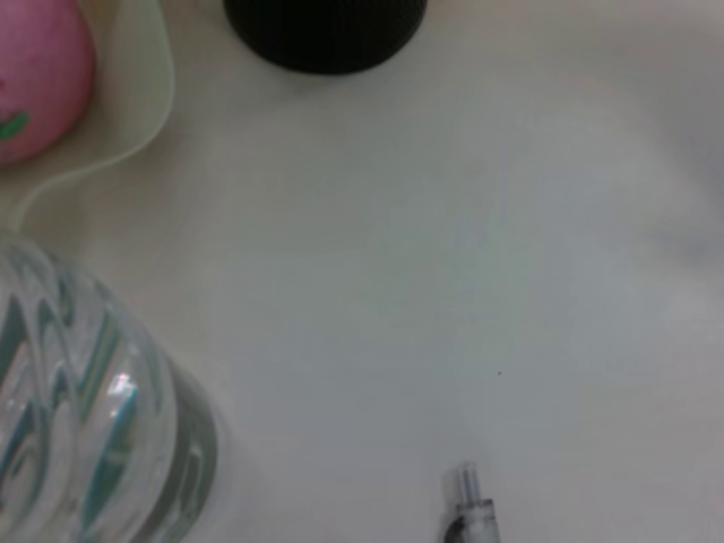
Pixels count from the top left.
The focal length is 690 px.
How much distance separates the camera from point (446, 255)? No need to be exact. Reply in plain English.
The camera is 23 cm from point (446, 255).
Find the depth of point (365, 118). No need to be exact. Reply in plain English.
Point (365, 118) sits about 24 cm away.
Kindly provide the distance between point (266, 380) and point (446, 255). No need to be exact. Reply in plain English.
About 7 cm.
Depth estimate for point (266, 380), please. No need to be exact. Reply in plain English.
Point (266, 380) sits about 21 cm away.
I wonder if point (552, 499) is further away from the camera than point (261, 152).
no
Not the pixel distance, the real one: how far is point (552, 499) from point (365, 118)? No need to be exact. Reply in plain English.
Around 14 cm, point to point.
Tell me the distance between the camera and point (641, 283). No need to be exact. Reply in plain English.
It's about 23 cm away.
What's the distance from my viewpoint to point (243, 310)? No need to be exact. Reply in plain English.
22 cm, roughly.
